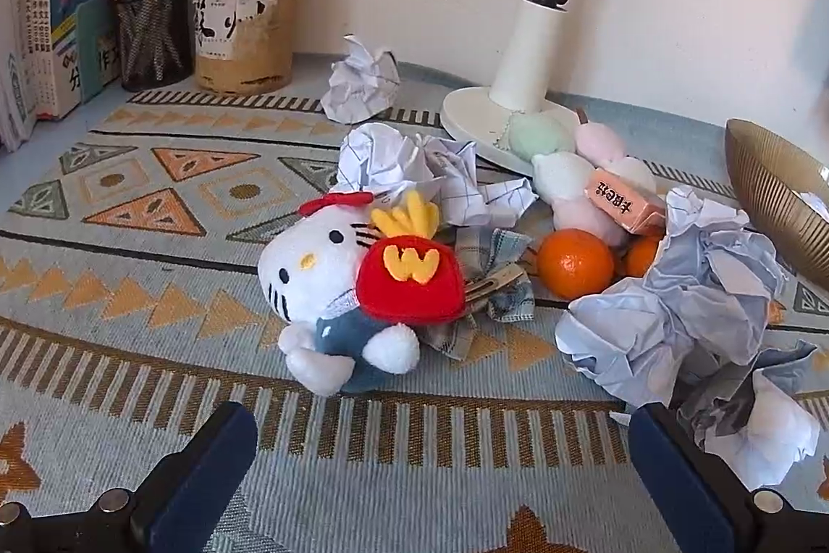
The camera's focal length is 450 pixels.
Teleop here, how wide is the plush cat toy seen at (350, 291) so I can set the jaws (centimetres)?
7.0 cm

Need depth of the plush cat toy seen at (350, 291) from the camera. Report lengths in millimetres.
156 mm

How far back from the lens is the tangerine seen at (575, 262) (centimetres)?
21.0 cm

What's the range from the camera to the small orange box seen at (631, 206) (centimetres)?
22.4 cm

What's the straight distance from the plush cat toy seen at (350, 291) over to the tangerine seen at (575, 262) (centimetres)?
11.2 cm

